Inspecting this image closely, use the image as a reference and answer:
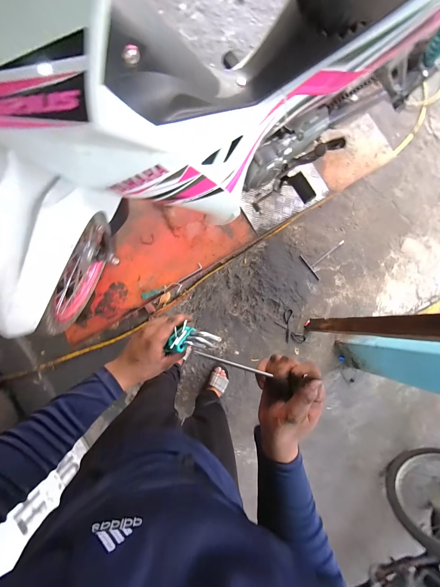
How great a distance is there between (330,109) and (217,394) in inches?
50.46

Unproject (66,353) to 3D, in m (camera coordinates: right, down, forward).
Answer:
(-0.878, 0.343, 1.294)

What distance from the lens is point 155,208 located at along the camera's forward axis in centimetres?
95.3

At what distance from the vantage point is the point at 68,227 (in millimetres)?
392

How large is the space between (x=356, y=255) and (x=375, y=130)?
0.657 metres

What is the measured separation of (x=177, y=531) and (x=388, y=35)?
863 millimetres

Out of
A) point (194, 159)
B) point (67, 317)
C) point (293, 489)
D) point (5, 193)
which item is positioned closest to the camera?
point (293, 489)

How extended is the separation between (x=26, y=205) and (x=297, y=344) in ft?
4.460

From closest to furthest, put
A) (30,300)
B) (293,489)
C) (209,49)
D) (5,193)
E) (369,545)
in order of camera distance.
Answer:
(293,489), (5,193), (30,300), (369,545), (209,49)

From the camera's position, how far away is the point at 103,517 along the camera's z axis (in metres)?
0.209

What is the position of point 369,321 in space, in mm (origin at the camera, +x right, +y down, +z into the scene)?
(601, 114, 909)

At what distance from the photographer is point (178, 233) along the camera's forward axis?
983 millimetres

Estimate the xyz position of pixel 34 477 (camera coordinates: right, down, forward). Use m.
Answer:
(-0.244, 0.242, 0.298)

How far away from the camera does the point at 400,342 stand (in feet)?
3.076

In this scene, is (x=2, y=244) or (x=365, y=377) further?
(x=365, y=377)

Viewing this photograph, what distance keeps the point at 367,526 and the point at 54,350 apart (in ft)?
6.515

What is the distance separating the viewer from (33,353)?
1246 mm

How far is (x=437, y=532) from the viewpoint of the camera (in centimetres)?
117.2

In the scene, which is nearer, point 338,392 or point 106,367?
point 106,367

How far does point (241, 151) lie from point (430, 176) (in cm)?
163.3

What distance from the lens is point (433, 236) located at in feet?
4.966

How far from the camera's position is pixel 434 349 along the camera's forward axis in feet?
2.653

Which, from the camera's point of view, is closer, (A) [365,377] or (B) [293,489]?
(B) [293,489]
